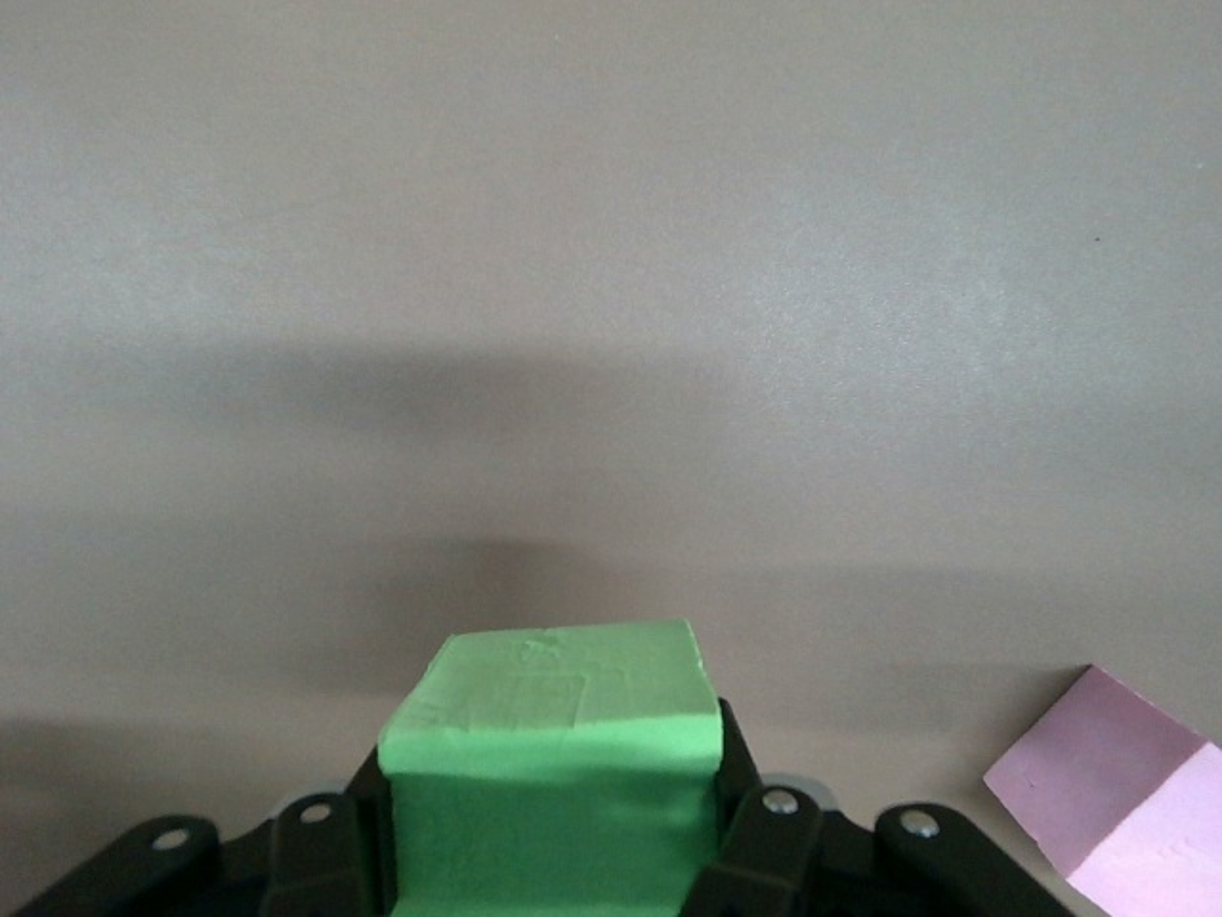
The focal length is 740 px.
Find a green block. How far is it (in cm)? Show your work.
Location: (548, 759)
Edges: (382, 768), (716, 768)
Apparent size = 716 - 382 = 334 px
Real size ~ 5.6 cm
Distance from the camera = focal length * real size / apparent size = 740 * 5.6 / 334 = 12.4 cm
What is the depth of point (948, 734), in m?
0.286
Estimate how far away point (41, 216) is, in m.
0.273
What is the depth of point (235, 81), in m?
0.263
